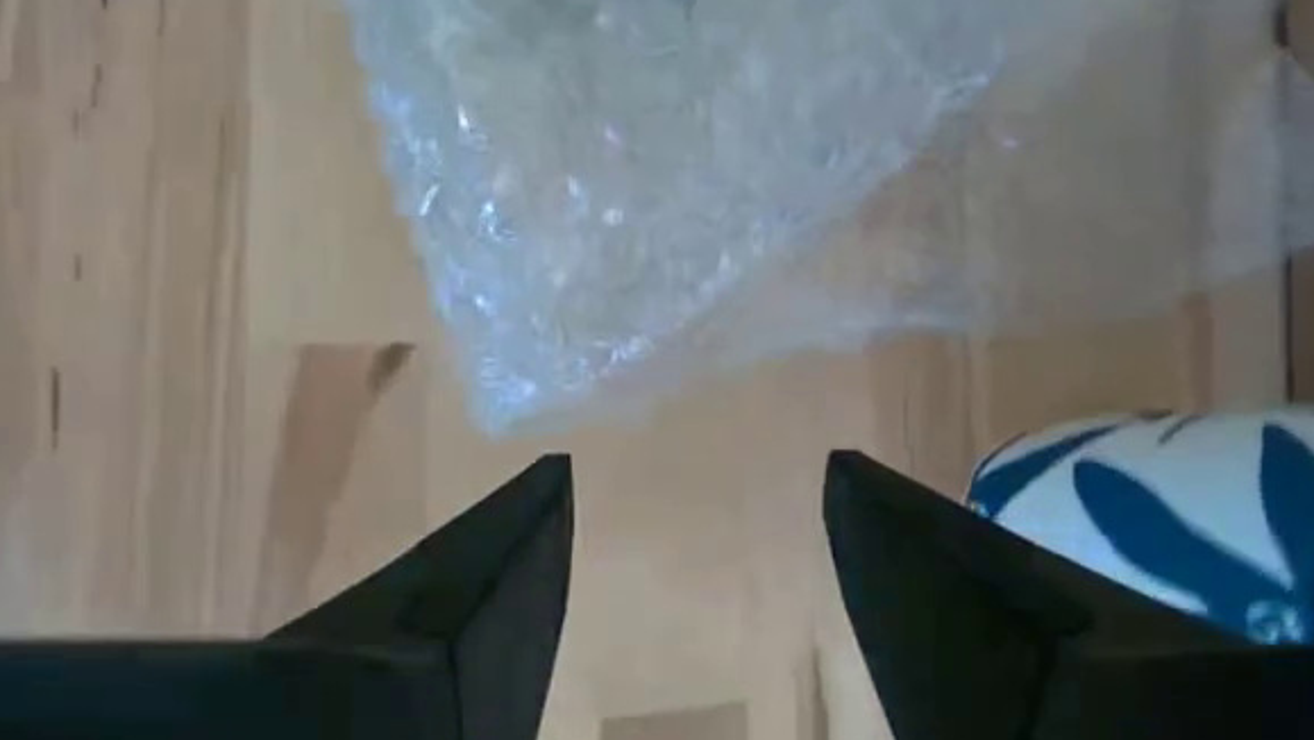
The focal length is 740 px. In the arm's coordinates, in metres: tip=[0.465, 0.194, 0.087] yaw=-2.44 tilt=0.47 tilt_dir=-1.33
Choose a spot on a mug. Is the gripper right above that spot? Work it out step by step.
Mug: at (1190, 511)
Where the gripper would land: (615, 456)
Error right in the image ≈ 0.119 m
Error up in the image ≈ -0.010 m
Image right, in the arm's axes = (cos(yaw), sin(yaw)) = (cos(-2.44), sin(-2.44)) = (-0.764, -0.645)
Image up, in the arm's axes = (-sin(yaw), cos(yaw)) = (0.645, -0.764)
Move = error right × image right + error up × image up = 0.119 × (-0.764, -0.645) + (-0.010) × (0.645, -0.764) = (-0.097, -0.069) m
Target = tip + move = (0.465, 0.194) + (-0.097, -0.069) = (0.368, 0.125) m
Length of the move = √((-0.097)² + (-0.069)²) = 0.119 m
Lined up (within 0.02 m)? 0.119 ≥ 0.02, so no
